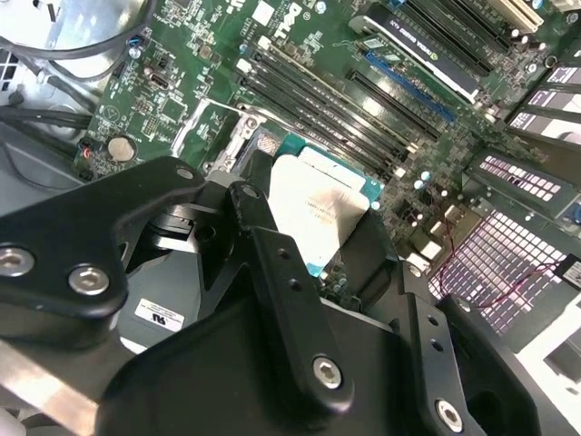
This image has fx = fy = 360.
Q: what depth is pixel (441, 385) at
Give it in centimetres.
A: Approximately 7.5 cm.
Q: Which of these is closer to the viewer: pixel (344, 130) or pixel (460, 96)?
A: Pixel (460, 96).
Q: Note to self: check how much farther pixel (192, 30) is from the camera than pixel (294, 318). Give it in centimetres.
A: Approximately 19.3 cm.
